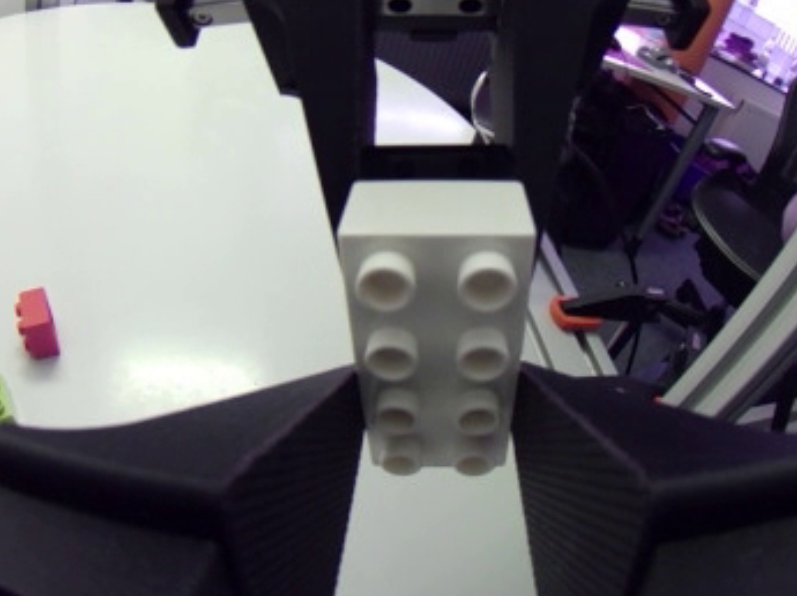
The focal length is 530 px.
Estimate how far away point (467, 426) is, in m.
0.100
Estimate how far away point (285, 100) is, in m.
0.622
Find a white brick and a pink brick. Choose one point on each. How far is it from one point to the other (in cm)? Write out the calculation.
White brick: at (440, 322), depth ≈ 8.8 cm
Pink brick: at (35, 322), depth ≈ 24.5 cm
Difference across the image ≈ 24.1 cm
Depth difference = 24.5 − 8.8 = 15.7 cm
Distance = √(difference across the image² + depth difference²) = √(24.1² + 15.7²) = 28.8 cm
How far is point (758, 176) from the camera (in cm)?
145.2
